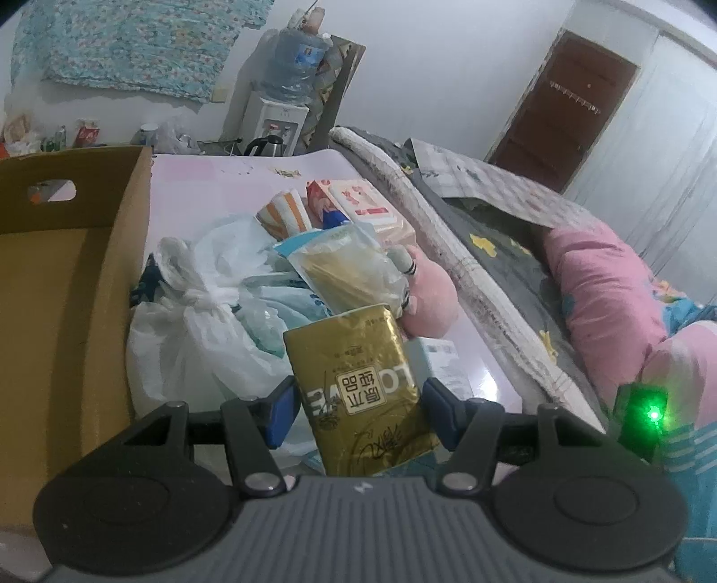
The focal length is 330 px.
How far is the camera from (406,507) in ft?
0.17

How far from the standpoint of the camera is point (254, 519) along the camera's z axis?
0.05m

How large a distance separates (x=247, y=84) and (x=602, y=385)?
1942 mm

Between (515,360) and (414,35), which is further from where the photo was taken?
(414,35)

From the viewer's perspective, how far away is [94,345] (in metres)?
0.14

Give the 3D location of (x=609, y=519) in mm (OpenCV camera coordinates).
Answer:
(45, 39, 39)

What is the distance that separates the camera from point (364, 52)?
56.99 inches

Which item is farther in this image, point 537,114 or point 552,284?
point 537,114

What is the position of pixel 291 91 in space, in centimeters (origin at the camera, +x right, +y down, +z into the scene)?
(-34.5, -106.6, 139.2)

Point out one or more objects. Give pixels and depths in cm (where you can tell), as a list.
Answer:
- gold tissue pack [359, 386]: 12.4 cm
- rolled grey blanket [453, 242]: 55.6 cm
- open cardboard box [67, 287]
- pink pillow [601, 287]: 50.0 cm
- water dispenser [282, 112]
- tied white plastic bag [197, 332]: 19.6 cm

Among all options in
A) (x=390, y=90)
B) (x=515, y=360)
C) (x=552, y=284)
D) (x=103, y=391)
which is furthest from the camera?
(x=390, y=90)

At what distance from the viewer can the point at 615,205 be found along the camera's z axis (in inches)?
72.19

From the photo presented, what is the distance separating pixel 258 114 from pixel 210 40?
516 millimetres

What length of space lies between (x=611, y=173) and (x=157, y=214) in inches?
105.63

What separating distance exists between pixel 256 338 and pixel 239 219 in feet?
0.37

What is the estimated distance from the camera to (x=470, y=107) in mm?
2130

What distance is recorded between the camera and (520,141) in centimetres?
234.1

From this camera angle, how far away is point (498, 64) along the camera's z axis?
6.191 feet
